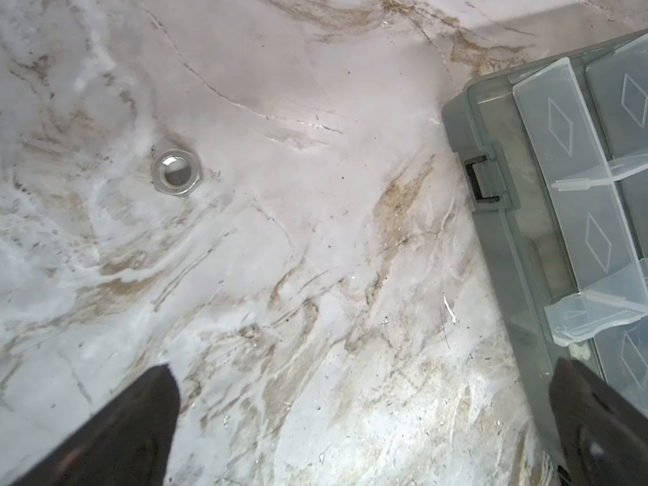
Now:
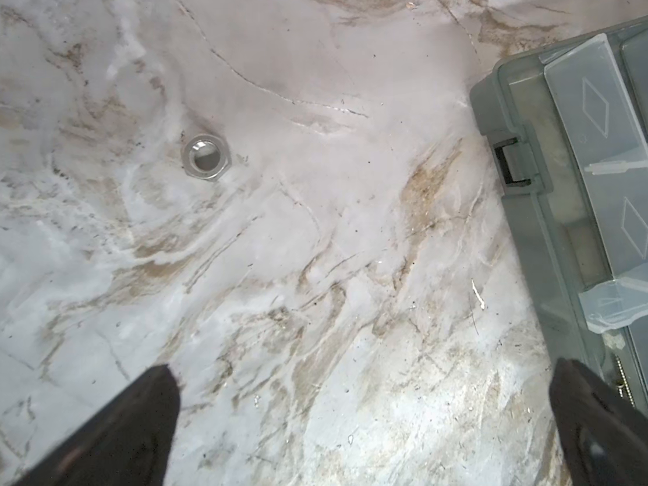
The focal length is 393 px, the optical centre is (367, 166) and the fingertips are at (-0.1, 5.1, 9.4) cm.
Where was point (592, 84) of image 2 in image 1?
[557, 104]
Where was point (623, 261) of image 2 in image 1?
[588, 275]
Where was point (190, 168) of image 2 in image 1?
[160, 183]
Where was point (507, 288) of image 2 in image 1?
[478, 302]
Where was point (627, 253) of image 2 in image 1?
[591, 267]
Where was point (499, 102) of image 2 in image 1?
[469, 121]
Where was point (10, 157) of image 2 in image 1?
out of view
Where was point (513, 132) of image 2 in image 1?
[482, 150]
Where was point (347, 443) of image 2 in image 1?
[318, 461]
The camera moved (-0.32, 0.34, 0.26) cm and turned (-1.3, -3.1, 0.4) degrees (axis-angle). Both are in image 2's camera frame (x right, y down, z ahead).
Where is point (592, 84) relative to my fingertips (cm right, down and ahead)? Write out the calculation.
Match in image 1: (557, 104)
Lens distortion: small
Corrected for the turn = (557, 104) rotated by (1.3, 3.1, -0.4) degrees = (584, 91)
Disparity in x = 584 - 592 = -8 px, too small to triangulate
Depth by eye ≈ 23.1 cm
Right of the camera ≈ 13.3 cm
Down from the camera ≈ -4.5 cm
From the fingertips = (right, down, depth) - fingertips = (13.3, -4.5, 23.1) - (-0.1, 5.1, 9.4) = (13.4, -9.6, 13.7) cm
Would the fingertips close on that exact spot? no
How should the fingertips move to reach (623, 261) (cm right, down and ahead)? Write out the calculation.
Match in image 1: (588, 275)
Lens distortion: small
Corrected for the turn = (588, 275) rotated by (1.3, 3.1, -0.4) degrees = (616, 267)
Disparity in x = 616 - 623 = -7 px, too small to triangulate
Depth by eye ≈ 25.4 cm
Right of the camera ≈ 16.6 cm
Down from the camera ≈ 5.7 cm
From the fingertips = (right, down, depth) - fingertips = (16.6, 5.7, 25.4) - (-0.1, 5.1, 9.4) = (16.7, 0.6, 16.0) cm
Would the fingertips close on that exact spot? no
